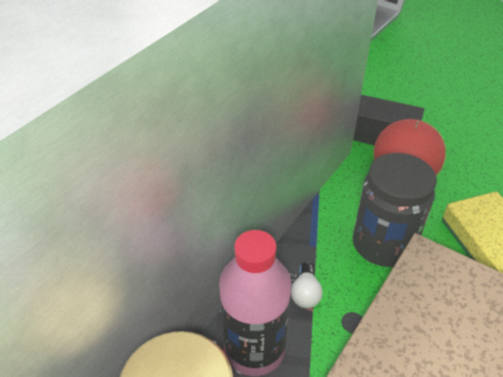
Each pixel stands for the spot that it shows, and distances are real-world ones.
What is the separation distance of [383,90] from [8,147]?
64.2 cm

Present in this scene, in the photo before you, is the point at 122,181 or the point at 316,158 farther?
the point at 316,158

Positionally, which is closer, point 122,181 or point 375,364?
point 122,181

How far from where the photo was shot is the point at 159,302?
1.332 feet

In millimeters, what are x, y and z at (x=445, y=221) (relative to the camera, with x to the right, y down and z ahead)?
(218, 38, 594)

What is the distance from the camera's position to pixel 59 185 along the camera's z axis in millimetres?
263

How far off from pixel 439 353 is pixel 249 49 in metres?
0.27

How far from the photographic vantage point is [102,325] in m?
0.35

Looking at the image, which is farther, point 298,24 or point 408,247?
point 408,247

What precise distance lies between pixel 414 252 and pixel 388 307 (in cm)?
6.6

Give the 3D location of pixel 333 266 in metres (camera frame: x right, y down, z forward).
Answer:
(0.087, 0.083, 0.558)

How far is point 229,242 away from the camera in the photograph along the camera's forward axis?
47.0 centimetres

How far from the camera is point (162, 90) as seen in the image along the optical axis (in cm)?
30.1

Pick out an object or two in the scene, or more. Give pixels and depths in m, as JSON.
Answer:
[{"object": "coin", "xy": [350, 321], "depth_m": 0.510}, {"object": "bottle", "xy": [255, 305], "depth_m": 0.396}]

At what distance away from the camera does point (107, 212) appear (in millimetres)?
304

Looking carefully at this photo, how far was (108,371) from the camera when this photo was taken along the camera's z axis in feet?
1.25

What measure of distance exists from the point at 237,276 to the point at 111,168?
145 mm

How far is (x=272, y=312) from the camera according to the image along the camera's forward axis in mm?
403
